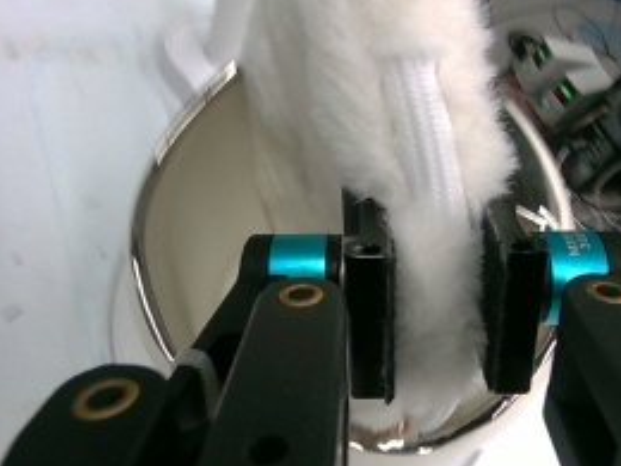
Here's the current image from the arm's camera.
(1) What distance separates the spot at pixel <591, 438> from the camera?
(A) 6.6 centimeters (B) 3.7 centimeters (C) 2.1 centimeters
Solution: (A) 6.6 centimeters
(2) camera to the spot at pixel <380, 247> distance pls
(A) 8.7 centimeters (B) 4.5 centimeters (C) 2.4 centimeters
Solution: (A) 8.7 centimeters
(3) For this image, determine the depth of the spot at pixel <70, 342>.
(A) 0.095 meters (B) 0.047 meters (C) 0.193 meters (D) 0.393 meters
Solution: (C) 0.193 meters
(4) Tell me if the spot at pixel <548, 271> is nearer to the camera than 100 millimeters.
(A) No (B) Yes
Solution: (B) Yes
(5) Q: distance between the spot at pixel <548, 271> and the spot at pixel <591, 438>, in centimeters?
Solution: 2.7 centimeters
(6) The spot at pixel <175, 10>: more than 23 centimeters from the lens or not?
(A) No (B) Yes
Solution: (B) Yes
